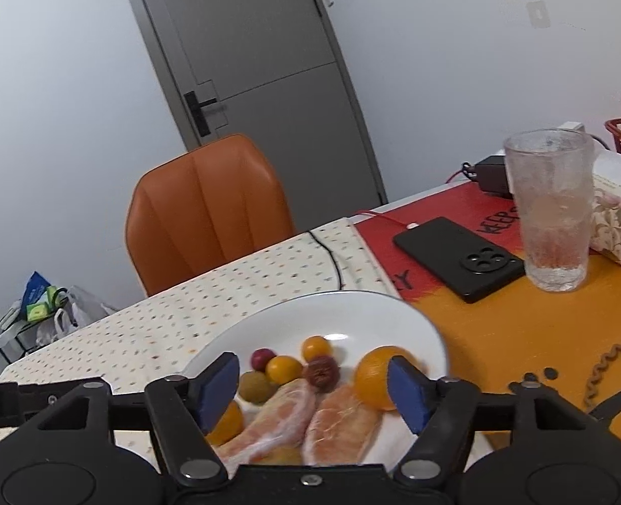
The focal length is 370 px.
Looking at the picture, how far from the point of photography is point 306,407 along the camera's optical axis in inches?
9.38

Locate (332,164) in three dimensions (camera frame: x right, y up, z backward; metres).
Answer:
(0.119, 0.469, -1.967)

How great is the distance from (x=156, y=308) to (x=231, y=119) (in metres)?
1.471

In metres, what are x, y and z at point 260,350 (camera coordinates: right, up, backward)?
(-0.042, -0.082, -0.305)

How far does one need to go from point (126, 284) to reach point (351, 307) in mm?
1992

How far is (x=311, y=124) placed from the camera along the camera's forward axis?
1869mm

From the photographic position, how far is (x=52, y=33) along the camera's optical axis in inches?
54.88

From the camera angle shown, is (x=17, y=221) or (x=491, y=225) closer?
(x=491, y=225)

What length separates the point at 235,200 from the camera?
3.339ft

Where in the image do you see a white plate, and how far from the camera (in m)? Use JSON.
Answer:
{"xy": [367, 309], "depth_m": 0.299}

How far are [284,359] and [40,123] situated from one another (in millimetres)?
2082

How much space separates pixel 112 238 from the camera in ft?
6.139

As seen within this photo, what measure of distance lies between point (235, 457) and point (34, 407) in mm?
131

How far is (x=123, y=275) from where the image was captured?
1949 millimetres

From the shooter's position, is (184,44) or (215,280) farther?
(184,44)

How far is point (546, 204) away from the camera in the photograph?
24.7 cm

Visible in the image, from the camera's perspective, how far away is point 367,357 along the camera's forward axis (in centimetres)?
22.7

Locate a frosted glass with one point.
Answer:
(550, 210)

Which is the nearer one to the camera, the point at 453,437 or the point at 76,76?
the point at 453,437

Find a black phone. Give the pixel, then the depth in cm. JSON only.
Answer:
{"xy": [460, 258], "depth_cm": 36.2}
